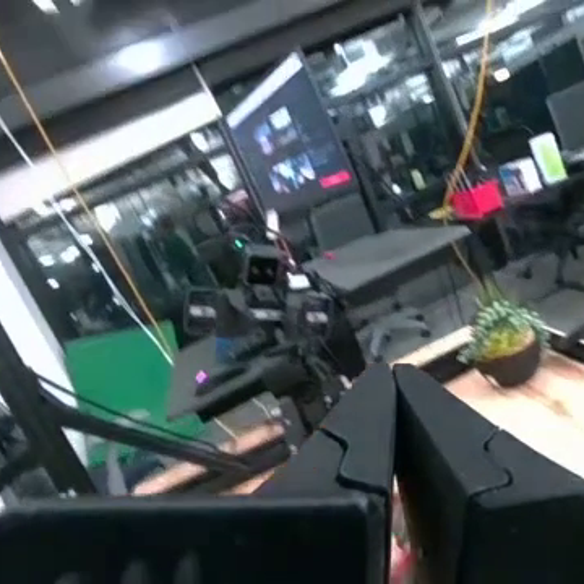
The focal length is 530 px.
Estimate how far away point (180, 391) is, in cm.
119.7
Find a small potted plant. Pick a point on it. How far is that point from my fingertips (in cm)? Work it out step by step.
Where the fingertips would meet: at (400, 382), depth ≈ 10.9 cm
Small potted plant: at (503, 349), depth ≈ 71.9 cm
Ahead = object depth - fingertip depth = 71.9 - 10.9 = 61.0 cm
Right of the fingertips ≈ 20.0 cm
Down from the fingertips ≈ 6.0 cm
Straight-line distance = √(ahead² + right² + down²) = √(61.0² + 20.0² + 6.0²) = 64.5 cm
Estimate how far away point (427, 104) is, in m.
4.06
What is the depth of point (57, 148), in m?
3.71
